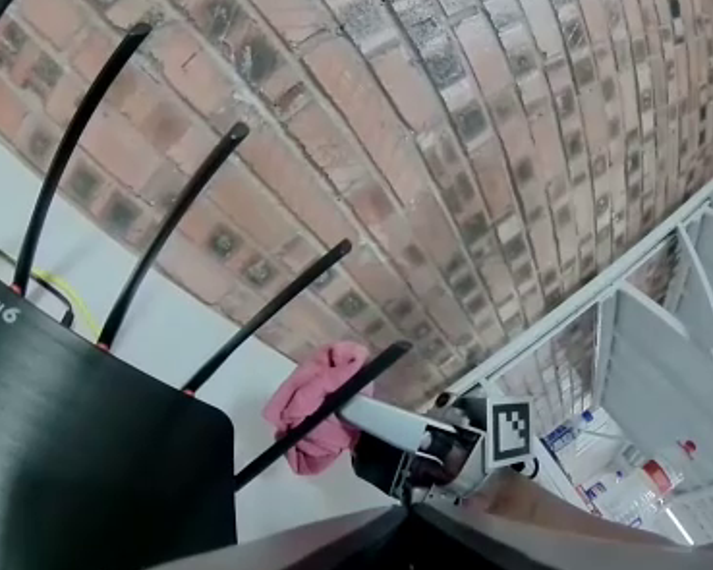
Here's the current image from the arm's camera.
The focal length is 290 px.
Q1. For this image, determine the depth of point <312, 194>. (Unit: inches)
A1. 16.0

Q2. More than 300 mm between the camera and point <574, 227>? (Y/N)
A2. Y

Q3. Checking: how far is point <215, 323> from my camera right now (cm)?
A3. 42.3

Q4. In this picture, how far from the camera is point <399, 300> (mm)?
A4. 525

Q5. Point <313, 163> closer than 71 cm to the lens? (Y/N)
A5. Y

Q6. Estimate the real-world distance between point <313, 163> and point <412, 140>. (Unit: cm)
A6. 13.7

